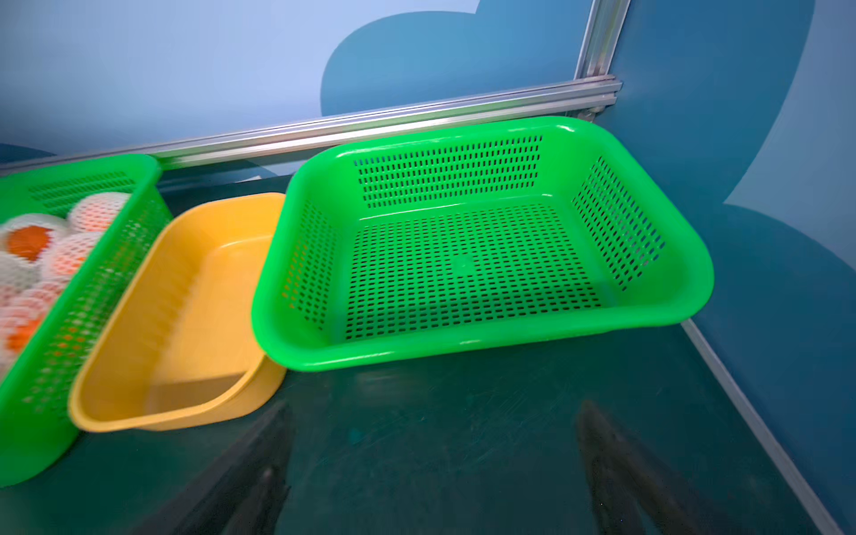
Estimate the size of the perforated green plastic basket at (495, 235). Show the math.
Physical size ~ 37.6 cm
Edge pixels: (265, 265), (677, 211)
Apparent size = sqrt((677 - 265)**2 + (265 - 211)**2) = 416 px
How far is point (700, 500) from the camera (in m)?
0.061
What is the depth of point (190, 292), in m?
0.376
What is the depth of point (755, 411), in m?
0.262
